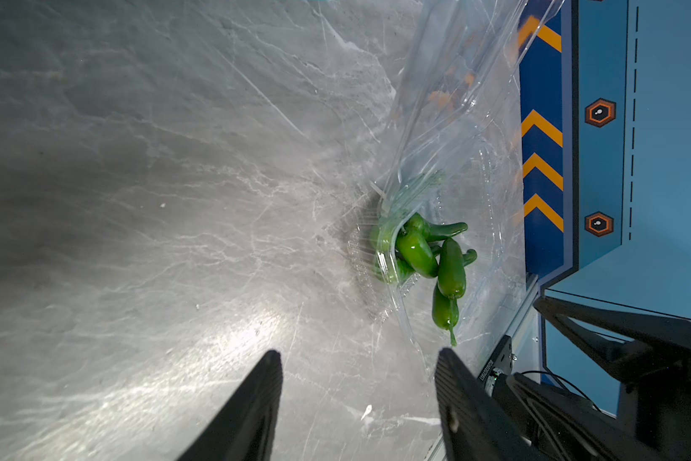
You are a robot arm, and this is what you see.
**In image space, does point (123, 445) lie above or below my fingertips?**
below

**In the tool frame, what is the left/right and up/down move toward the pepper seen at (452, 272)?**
3.1 inches right, then 2.9 inches down

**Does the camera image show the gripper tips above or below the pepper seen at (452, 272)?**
below

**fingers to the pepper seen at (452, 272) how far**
6.7 inches

